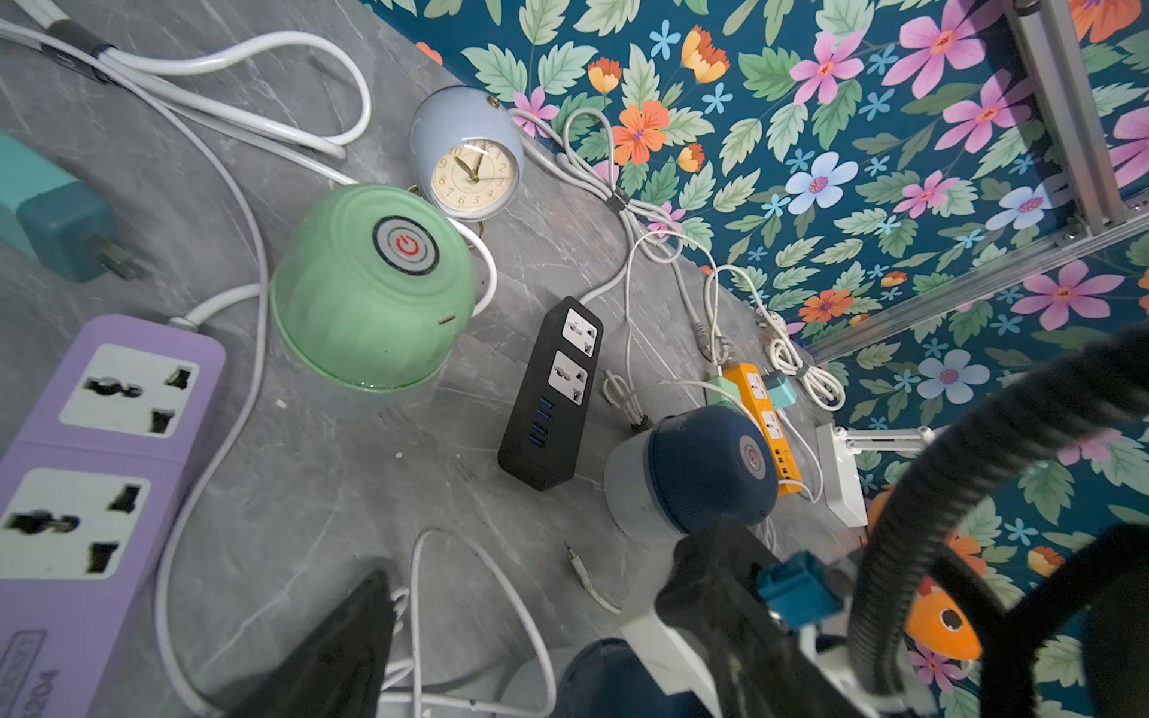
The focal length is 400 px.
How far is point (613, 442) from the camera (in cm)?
36.7
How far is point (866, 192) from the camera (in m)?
0.561
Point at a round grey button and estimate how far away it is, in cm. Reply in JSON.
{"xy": [409, 250], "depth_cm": 17.6}
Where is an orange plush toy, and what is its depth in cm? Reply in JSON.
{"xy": [939, 629], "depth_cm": 52.2}
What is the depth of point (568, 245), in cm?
45.1
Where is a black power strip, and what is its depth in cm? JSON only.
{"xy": [548, 414], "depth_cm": 29.6}
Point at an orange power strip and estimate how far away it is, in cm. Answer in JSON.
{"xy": [744, 375], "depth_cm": 51.7}
